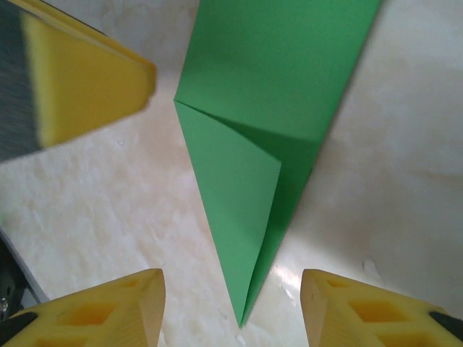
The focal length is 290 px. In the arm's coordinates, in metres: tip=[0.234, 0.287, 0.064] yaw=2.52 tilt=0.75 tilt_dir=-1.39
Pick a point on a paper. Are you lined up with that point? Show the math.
Paper: at (269, 66)
Where the gripper would land if lowered vertically: (294, 253)
Gap right in the image ≈ -0.011 m
Gap up in the image ≈ 0.094 m
Image right, in the arm's axes = (cos(yaw), sin(yaw)) = (cos(2.52), sin(2.52)) = (-0.813, 0.582)
Image up, in the arm's axes = (-sin(yaw), cos(yaw)) = (-0.582, -0.813)
Move = gap right * image right + gap up * image up = -0.011 * (-0.813, 0.582) + 0.094 * (-0.582, -0.813) = (-0.046, -0.083) m
Target = tip + move = (0.234, 0.287) + (-0.046, -0.083) = (0.188, 0.204) m
Distance to move = sqrt((-0.046)^2 + (-0.083)^2) = 0.095 m
Lined up (within 0.02 m)? 0.095 >= 0.02, so no
